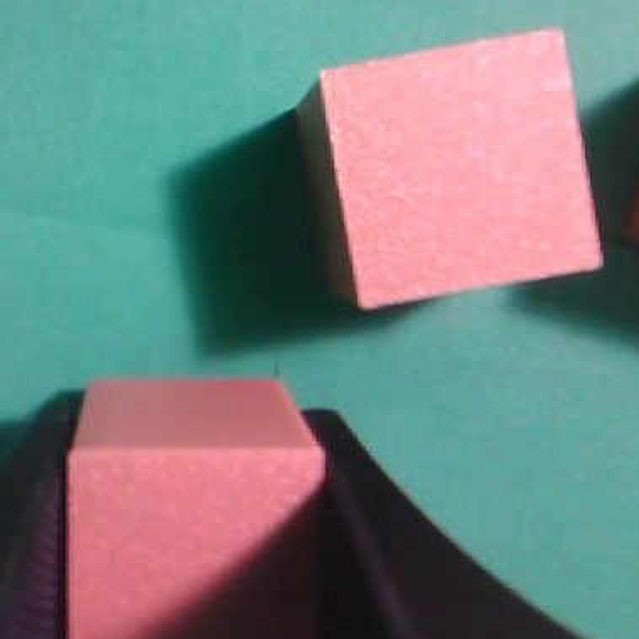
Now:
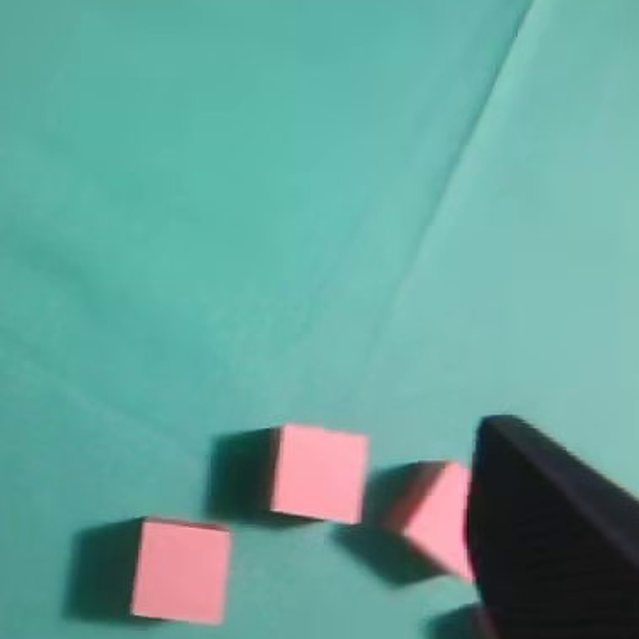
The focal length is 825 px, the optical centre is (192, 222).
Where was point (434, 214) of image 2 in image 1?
out of view
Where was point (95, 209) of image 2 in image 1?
out of view
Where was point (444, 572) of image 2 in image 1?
out of view
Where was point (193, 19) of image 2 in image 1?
out of view
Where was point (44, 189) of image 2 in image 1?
out of view
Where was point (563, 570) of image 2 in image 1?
on the gripper
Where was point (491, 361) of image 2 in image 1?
out of view
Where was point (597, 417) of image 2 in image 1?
out of view
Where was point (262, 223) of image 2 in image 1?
out of view
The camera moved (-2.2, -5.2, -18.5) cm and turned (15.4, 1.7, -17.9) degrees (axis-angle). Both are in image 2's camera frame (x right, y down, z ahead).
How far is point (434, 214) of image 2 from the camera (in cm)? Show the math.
Match in image 1: out of view, so can't triangulate
Depth by eye ≈ 34.0 cm
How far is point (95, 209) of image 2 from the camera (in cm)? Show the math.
Match in image 1: out of view, so can't triangulate
Depth by eye ≈ 33.9 cm
